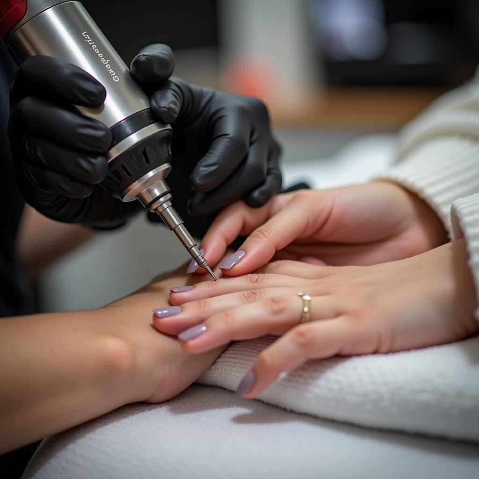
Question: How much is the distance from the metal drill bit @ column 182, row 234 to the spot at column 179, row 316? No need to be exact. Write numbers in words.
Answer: Five centimetres

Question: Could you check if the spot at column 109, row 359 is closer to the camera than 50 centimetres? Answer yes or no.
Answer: Yes

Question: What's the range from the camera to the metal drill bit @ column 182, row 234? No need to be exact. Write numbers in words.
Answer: Forty-four centimetres

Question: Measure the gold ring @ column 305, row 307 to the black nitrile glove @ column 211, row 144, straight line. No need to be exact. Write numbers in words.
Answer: Fifteen centimetres

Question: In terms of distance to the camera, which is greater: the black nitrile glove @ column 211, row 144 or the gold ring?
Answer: The black nitrile glove

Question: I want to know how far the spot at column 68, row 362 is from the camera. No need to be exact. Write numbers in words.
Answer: Thirty-eight centimetres

